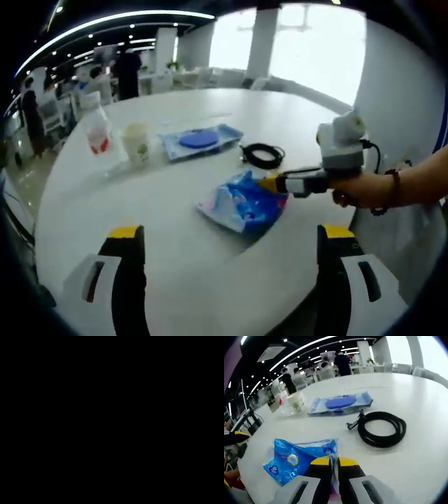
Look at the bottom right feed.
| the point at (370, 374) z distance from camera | 0.711 meters. |
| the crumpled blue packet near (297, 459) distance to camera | 0.112 meters. |
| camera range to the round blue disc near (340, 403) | 0.266 meters. |
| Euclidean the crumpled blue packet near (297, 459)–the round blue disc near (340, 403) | 0.210 meters. |
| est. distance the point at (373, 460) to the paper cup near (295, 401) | 0.290 meters. |
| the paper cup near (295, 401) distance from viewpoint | 0.268 meters. |
